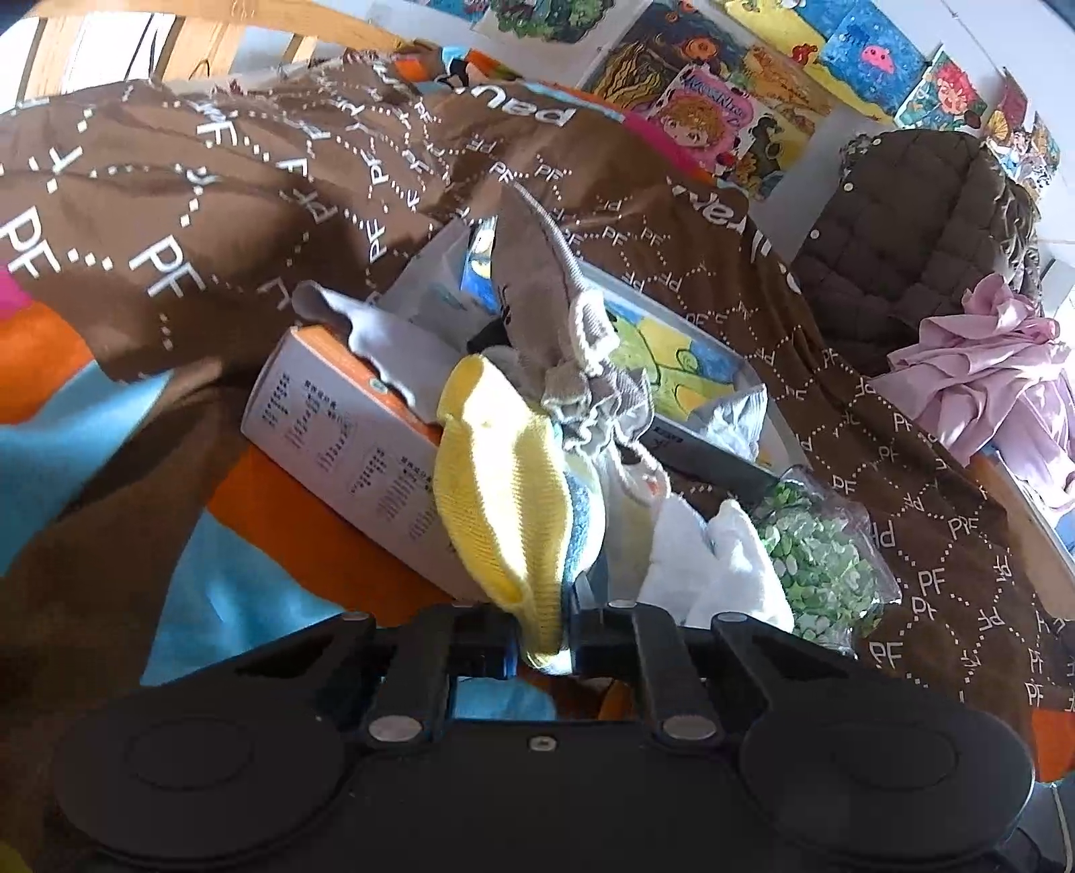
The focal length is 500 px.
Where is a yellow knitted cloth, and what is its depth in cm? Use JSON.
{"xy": [502, 495], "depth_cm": 14.1}
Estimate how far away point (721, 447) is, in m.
0.345
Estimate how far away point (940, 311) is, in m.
0.613
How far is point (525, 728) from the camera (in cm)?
6.1
